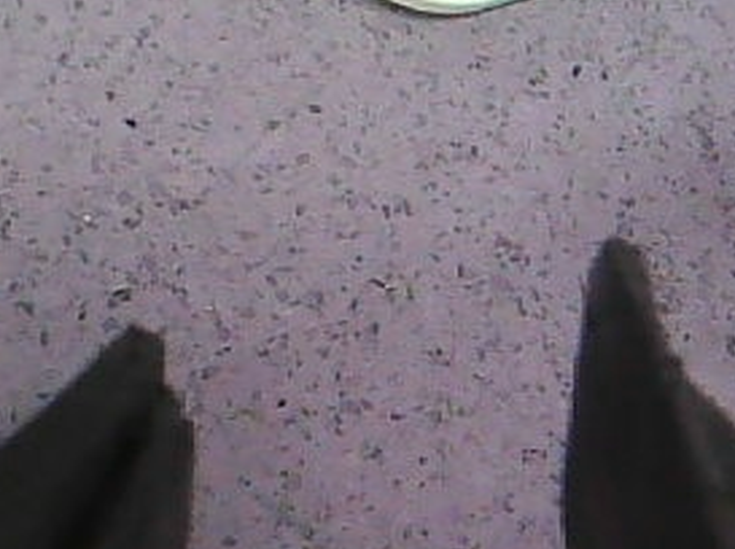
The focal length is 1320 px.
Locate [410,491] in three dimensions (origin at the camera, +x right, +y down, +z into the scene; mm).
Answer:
(9, 44, 277)

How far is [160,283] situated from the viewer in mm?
274

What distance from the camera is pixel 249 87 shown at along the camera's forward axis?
293mm

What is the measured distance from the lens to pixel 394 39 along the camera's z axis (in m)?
0.307

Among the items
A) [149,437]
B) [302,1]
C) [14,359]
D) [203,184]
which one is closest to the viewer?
[149,437]

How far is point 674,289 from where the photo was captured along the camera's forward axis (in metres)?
0.310

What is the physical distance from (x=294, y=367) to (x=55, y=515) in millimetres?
188

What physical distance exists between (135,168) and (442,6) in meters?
0.082

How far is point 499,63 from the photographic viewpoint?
314 millimetres

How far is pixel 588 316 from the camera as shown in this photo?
0.133 metres

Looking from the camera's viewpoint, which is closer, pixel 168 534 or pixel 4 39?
pixel 168 534

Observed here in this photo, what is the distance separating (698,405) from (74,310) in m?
0.184

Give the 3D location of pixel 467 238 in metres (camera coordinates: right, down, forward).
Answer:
(0.022, -0.008, 0.298)

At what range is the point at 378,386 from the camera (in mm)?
281

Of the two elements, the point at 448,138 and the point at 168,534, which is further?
the point at 448,138

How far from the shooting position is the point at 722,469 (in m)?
0.095

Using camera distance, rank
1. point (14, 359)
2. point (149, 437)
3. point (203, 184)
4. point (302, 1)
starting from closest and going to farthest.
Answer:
1. point (149, 437)
2. point (14, 359)
3. point (203, 184)
4. point (302, 1)

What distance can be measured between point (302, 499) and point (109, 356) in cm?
16.1

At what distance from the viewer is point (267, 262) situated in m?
0.282

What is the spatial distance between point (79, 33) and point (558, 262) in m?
0.119

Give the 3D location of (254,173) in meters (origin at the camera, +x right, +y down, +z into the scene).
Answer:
(-0.025, -0.022, 0.287)

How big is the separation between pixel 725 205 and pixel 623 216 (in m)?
0.029
